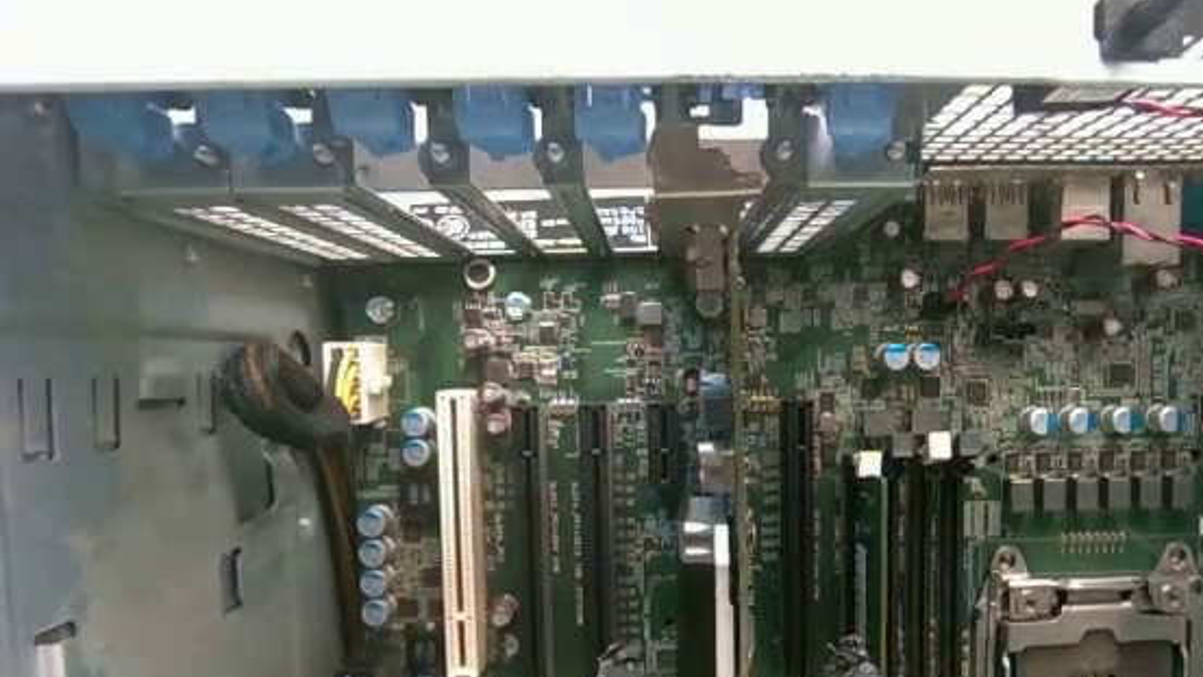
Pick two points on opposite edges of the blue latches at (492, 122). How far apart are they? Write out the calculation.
True span: about 1.2 cm
Opposite edges: (460, 126), (534, 118)
Span in pixels = sqrt((534 - 460)^2 + (126 - 118)^2) = 74 px
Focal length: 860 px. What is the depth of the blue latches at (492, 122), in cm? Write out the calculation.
Distance from the camera = focal length * true span / span in pixels = 860 * 1.2 / 74 = 13.9 cm
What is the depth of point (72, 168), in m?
0.150
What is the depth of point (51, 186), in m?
0.145
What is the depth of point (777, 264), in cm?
26.3
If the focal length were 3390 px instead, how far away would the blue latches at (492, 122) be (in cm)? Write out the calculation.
Distance from the camera = focal length * true span / span in pixels = 3390 * 1.2 / 74 = 55.0 cm
